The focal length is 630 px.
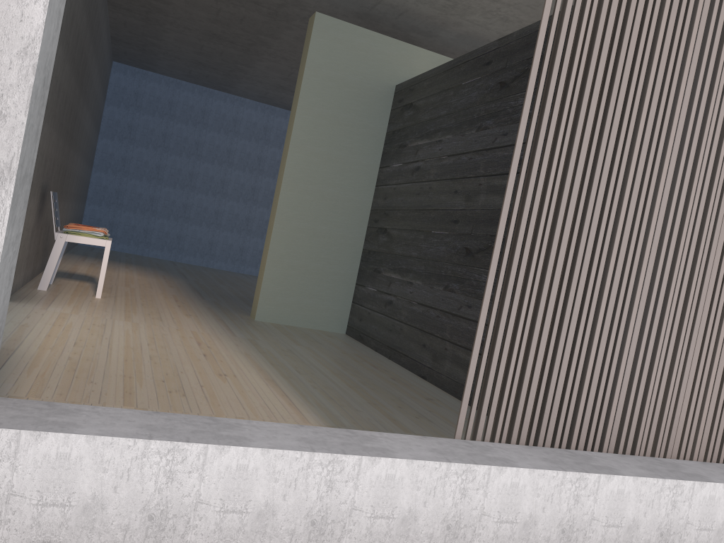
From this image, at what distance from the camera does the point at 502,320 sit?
1701mm

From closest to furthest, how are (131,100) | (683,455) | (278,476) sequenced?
1. (278,476)
2. (683,455)
3. (131,100)

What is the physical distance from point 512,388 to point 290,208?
3572mm

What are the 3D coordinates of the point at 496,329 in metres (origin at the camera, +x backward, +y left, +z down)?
(-1.73, -0.37, 0.16)

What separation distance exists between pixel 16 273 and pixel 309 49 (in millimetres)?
2713

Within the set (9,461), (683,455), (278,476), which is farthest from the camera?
(683,455)

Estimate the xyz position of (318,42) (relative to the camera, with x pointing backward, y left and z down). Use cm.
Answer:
(-502, 35, -184)

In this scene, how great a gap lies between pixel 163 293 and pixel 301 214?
1.53 meters

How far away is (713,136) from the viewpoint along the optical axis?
6.30 ft

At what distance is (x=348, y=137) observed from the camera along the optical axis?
17.0 feet

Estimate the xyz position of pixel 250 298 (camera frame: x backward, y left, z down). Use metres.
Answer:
(-6.70, 1.19, 0.28)

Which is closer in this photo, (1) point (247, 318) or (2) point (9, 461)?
(2) point (9, 461)

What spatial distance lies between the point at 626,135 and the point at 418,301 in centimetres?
250

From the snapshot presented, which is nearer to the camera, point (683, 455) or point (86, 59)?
point (683, 455)

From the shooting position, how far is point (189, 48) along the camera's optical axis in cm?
775

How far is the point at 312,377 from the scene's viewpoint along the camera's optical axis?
10.9 ft

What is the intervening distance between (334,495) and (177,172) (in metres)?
9.09

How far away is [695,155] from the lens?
75.4 inches

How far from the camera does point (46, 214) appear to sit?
4911 mm

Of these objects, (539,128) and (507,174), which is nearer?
(539,128)

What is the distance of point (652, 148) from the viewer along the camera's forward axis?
5.98 feet

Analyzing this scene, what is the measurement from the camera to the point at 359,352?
4494 mm

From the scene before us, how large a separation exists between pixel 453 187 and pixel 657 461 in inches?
95.9
